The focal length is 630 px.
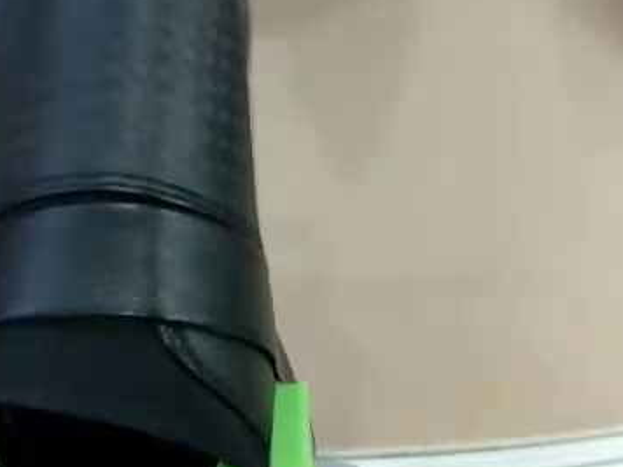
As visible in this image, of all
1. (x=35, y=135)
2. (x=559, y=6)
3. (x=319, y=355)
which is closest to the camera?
(x=35, y=135)

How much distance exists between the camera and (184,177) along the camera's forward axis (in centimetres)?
11.7

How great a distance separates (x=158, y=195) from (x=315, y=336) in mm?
313

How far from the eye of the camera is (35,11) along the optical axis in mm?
118

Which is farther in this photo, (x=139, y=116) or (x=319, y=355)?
(x=319, y=355)

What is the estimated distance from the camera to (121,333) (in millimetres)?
105

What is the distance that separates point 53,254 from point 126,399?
2.9 cm

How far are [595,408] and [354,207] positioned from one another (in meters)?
0.245

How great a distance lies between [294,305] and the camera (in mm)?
414

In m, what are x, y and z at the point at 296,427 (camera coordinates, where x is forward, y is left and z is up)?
(0.124, 0.003, -0.039)

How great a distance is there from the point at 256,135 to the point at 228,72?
0.285 meters

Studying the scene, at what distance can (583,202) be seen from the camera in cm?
44.6

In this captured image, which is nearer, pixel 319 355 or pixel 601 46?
pixel 319 355

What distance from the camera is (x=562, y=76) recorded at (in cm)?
44.6

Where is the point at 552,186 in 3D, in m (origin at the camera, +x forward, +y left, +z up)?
(0.442, -0.176, 0.035)

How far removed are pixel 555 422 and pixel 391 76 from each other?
0.920 ft

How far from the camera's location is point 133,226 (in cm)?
11.0

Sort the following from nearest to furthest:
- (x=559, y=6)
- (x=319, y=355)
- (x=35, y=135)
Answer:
1. (x=35, y=135)
2. (x=319, y=355)
3. (x=559, y=6)

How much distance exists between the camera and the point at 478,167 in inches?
17.09

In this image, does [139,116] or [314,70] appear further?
[314,70]

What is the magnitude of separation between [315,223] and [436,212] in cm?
8.4

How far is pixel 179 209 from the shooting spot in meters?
0.115

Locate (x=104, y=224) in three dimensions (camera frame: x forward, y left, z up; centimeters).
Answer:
(10.9, 3.7, 0.2)
